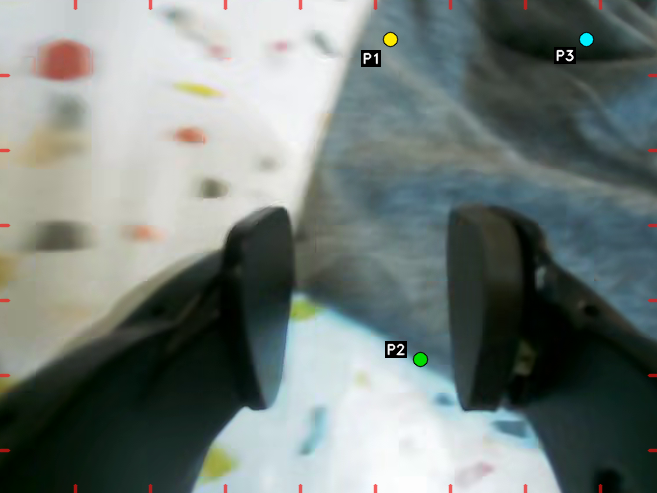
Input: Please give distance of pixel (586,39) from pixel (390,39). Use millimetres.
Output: Approximately 74 millimeters
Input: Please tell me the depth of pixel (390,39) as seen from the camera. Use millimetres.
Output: Approximately 168 millimeters
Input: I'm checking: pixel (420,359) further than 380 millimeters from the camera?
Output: No
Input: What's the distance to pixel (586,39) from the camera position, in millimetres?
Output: Approximately 169 millimeters
